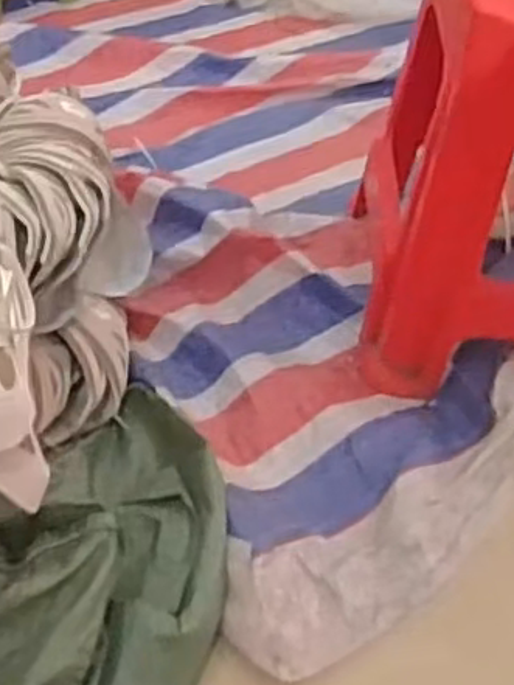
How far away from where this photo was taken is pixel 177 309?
3.980ft

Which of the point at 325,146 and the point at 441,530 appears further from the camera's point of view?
the point at 325,146

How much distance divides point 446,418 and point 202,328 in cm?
31.3

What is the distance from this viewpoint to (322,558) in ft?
3.33

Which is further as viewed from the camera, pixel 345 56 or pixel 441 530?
pixel 345 56

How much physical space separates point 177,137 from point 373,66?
1.131 ft

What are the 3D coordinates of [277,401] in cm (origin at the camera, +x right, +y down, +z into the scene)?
(2.2, 6.7, 112.6)

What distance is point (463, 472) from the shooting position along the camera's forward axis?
3.581 feet

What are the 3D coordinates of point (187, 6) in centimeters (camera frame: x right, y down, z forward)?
(-13.5, -65.8, 178.4)

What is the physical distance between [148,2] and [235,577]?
120.1 cm

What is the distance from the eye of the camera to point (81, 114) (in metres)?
1.05

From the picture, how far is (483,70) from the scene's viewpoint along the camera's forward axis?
935 millimetres

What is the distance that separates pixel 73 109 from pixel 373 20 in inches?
34.74

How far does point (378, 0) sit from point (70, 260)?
1.04 m

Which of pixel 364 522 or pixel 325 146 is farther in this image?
pixel 325 146

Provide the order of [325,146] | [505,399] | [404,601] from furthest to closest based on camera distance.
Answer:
1. [325,146]
2. [505,399]
3. [404,601]

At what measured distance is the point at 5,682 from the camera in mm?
861

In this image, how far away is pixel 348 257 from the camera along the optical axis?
4.233 ft

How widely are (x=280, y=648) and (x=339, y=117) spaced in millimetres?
853

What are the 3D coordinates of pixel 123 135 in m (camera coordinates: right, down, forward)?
(-0.211, -0.326, 1.453)

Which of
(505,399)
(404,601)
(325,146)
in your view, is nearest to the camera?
(404,601)

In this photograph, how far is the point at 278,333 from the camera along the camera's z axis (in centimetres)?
122.4

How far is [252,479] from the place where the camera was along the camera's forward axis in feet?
3.62
